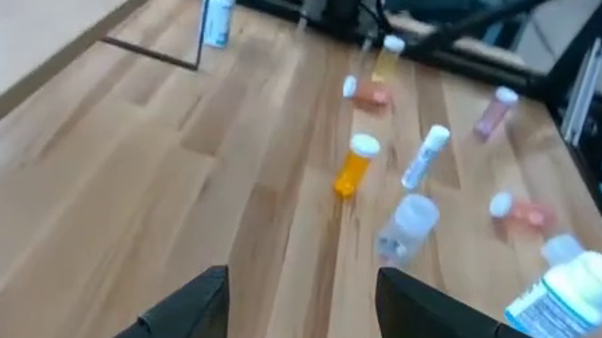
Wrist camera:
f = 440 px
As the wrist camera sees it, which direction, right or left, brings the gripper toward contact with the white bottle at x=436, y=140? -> Right.
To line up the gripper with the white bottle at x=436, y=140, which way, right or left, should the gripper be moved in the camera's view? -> Right.
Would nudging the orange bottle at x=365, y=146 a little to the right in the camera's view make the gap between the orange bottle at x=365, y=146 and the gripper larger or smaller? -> Larger.
